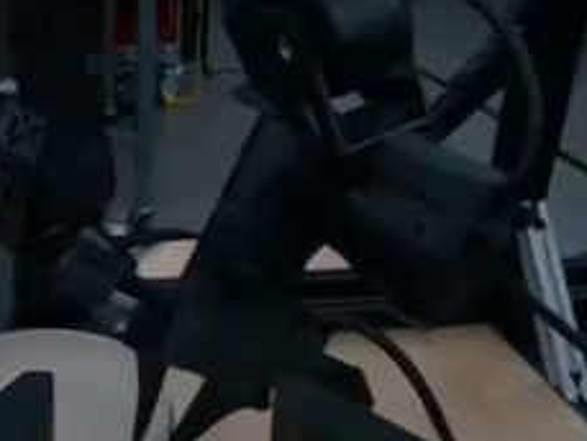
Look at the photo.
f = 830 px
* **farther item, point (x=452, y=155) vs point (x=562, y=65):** point (x=562, y=65)
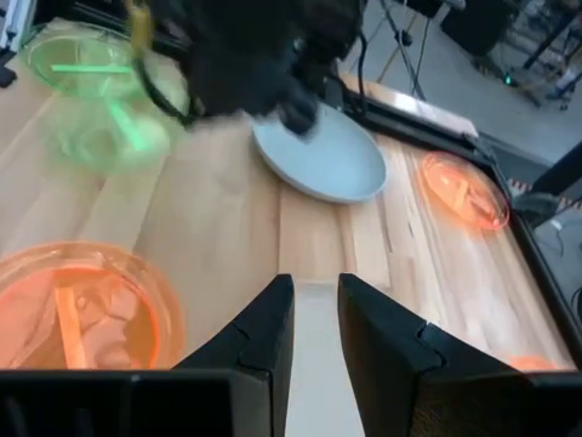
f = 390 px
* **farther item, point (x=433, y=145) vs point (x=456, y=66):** point (x=456, y=66)
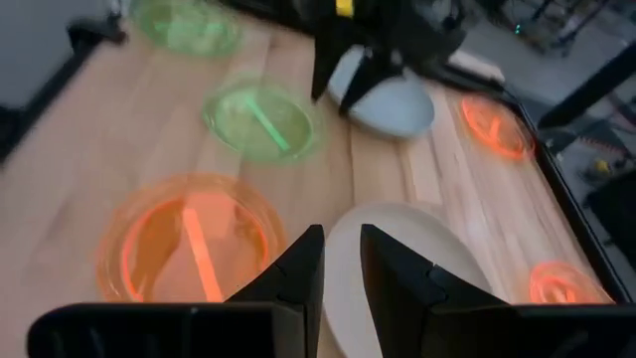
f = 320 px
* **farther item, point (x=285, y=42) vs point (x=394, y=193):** point (x=285, y=42)
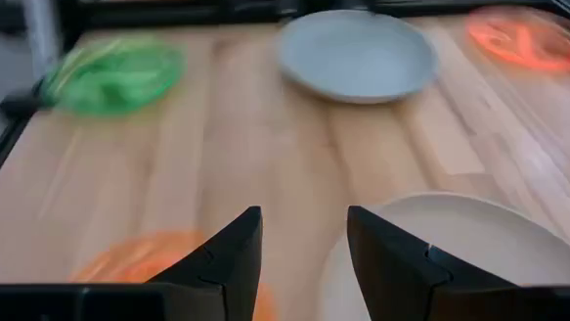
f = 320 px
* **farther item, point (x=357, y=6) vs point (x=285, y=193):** point (x=357, y=6)
